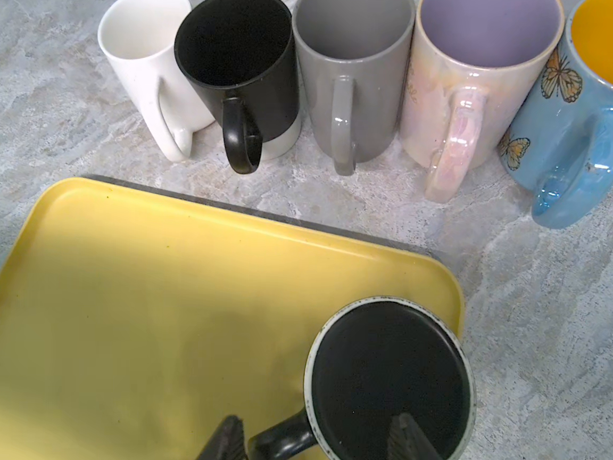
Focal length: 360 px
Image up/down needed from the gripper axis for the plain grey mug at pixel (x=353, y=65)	Up.
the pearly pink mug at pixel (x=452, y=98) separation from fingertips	0.199 meters.
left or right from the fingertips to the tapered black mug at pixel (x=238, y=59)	Left.
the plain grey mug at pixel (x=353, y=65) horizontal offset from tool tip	0.027 meters to the right.
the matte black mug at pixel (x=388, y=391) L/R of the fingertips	Right.
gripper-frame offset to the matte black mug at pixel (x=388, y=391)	0.036 meters to the right, 0.051 meters down, 0.056 meters forward.
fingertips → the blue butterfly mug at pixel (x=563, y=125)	0.234 meters.
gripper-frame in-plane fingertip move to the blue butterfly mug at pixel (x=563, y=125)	0.159 meters to the right, 0.040 meters up.
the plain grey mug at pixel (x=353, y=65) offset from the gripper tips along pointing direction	0.179 meters.
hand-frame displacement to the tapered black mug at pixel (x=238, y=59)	0.062 meters to the left, 0.071 meters up, 0.278 meters forward.
